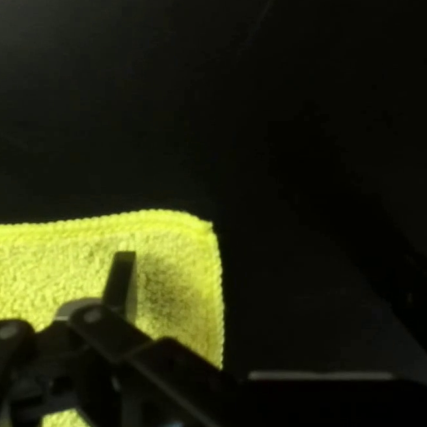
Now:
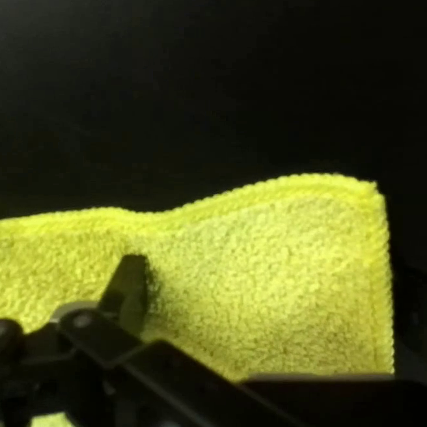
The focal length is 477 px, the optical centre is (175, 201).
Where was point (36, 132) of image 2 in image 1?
out of view
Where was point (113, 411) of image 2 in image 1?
on the gripper
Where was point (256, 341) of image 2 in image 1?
hidden
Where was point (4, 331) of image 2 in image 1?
on the gripper
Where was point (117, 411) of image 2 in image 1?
on the gripper
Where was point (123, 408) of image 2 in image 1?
on the gripper
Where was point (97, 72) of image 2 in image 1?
out of view
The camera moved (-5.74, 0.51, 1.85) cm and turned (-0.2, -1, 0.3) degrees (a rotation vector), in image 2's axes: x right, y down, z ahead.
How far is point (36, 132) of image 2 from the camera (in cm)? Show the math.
Match in image 1: out of view, so can't triangulate
Depth by eye ≈ 15.1 cm
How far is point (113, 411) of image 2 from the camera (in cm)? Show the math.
Match in image 1: it moves with the camera, so can't triangulate
Depth by eye ≈ 10.2 cm
